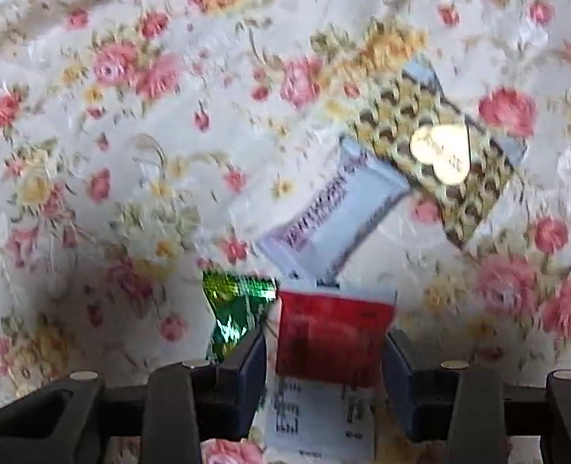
Prompt: Next: the point at 484,256 or the point at 148,97, which is closer to the camera? Answer in JSON.
Response: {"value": "point at 484,256"}

Prompt: Distance of the point at 375,299 relative to the gold-and-brown patterned packet seen at 441,151? I need it in cm. No need to be exact. Answer in JSON.
Response: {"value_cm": 7}

Prompt: From the camera, how far is the point at 375,299? I need it in cm. No need to be exact. Answer in JSON.
Response: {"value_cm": 21}

Prompt: The point at 413,254 and the point at 480,424: which is further from the camera? Answer in JSON.
Response: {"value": "point at 413,254"}

Prompt: How much distance separates the camera from the gold-and-brown patterned packet seen at 441,151? I need it in cm. No need to be exact. Answer in JSON.
Response: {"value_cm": 19}

